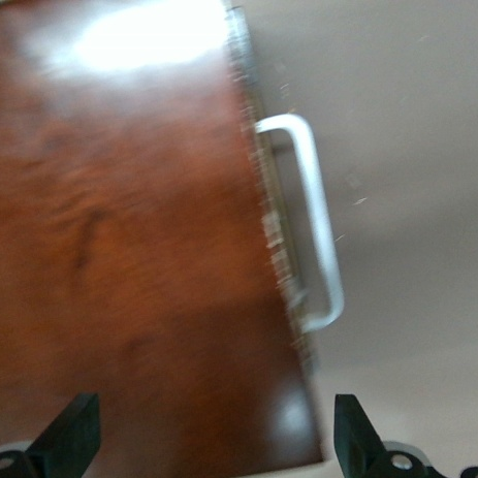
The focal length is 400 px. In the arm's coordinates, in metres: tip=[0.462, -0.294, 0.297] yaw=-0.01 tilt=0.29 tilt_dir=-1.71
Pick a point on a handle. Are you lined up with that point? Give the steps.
Handle: at (288, 123)
Spot straight below the gripper: (231, 293)
Error right in the picture: about 0.049 m
Error up in the picture: about 0.088 m
Picture right, in the arm's axes = (cos(yaw), sin(yaw)) = (cos(-0.01), sin(-0.01)) = (1.000, -0.010)
Picture up, in the arm's axes = (-sin(yaw), cos(yaw)) = (0.010, 1.000)
Move = error right * picture right + error up * picture up = 0.049 * (1.000, -0.010) + 0.088 * (0.010, 1.000) = (0.050, 0.088) m
New position = tip + move = (0.462, -0.294) + (0.050, 0.088) = (0.512, -0.206) m
Length of the move = sqrt(0.050^2 + 0.088^2) = 0.101 m
Lined up (within 0.02 m)? 0.101 >= 0.02, so no
